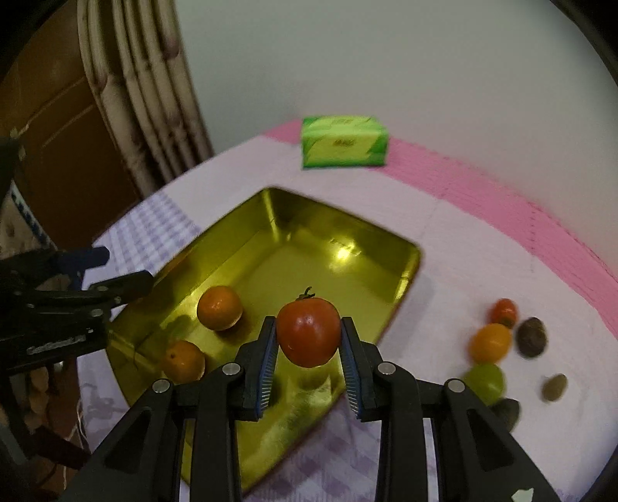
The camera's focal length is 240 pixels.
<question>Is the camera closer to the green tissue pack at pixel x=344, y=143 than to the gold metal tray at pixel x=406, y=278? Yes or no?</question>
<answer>No.</answer>
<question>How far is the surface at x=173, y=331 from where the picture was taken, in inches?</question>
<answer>8</answer>
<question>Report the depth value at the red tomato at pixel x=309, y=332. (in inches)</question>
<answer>4</answer>
